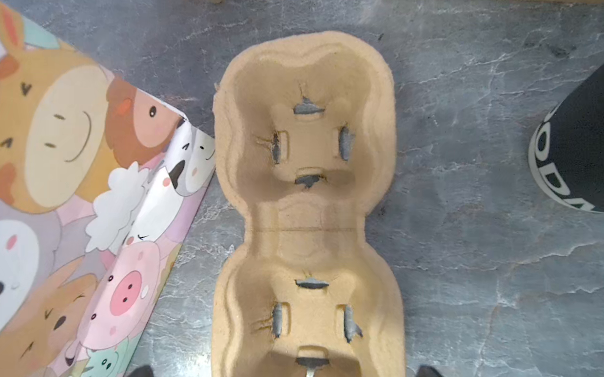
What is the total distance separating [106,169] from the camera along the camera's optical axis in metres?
0.141

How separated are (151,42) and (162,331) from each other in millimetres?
217

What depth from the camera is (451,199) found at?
21.6 centimetres

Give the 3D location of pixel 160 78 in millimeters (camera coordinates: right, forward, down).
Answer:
(-115, 263, -84)

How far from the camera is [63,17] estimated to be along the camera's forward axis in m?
0.287

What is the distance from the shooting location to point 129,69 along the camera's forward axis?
26.8 centimetres

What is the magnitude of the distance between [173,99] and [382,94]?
164 mm

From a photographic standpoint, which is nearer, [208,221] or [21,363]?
[21,363]

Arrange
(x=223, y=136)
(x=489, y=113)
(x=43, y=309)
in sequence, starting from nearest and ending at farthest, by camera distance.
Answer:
(x=43, y=309) → (x=223, y=136) → (x=489, y=113)

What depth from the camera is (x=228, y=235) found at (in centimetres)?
23.7

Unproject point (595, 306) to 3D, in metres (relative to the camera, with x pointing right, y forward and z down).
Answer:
(0.167, 0.196, 0.064)

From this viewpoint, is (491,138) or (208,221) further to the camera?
(208,221)

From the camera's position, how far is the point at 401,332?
0.169m

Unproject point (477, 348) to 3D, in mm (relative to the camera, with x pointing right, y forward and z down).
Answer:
(105, 202, 90)

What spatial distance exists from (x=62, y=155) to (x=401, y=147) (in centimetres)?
19.0

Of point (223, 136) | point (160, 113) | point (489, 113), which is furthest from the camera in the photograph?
point (489, 113)

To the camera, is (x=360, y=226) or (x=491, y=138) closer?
(x=360, y=226)

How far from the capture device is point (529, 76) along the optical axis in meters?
0.219

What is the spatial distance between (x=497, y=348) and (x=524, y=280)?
4.2 cm

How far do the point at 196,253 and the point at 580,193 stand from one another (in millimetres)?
231

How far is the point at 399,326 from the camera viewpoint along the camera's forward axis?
169 millimetres

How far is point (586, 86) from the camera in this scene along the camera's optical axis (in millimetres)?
159

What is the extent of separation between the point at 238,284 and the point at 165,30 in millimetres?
205
